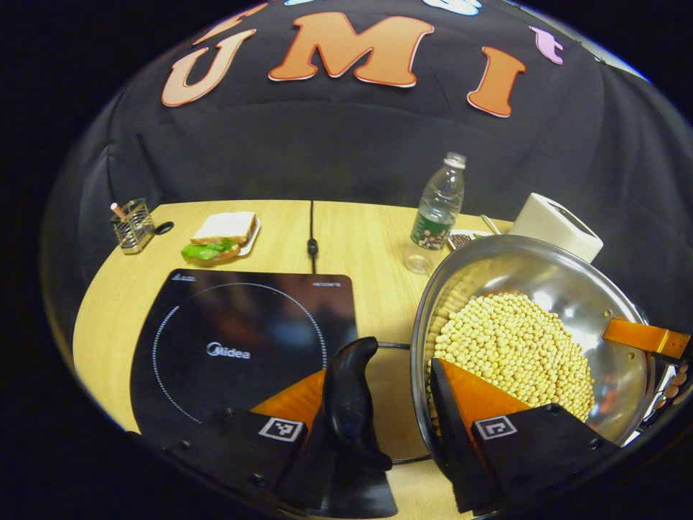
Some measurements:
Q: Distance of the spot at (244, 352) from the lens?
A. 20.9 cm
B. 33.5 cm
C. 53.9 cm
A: A. 20.9 cm
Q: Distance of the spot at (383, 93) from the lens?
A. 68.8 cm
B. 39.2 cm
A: B. 39.2 cm
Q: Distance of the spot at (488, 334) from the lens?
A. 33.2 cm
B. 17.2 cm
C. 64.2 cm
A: B. 17.2 cm
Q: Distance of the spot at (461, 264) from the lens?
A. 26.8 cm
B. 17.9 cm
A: B. 17.9 cm
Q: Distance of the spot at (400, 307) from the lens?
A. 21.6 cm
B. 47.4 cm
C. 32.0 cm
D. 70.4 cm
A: C. 32.0 cm
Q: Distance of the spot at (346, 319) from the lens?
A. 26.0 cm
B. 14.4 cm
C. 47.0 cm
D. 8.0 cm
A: A. 26.0 cm
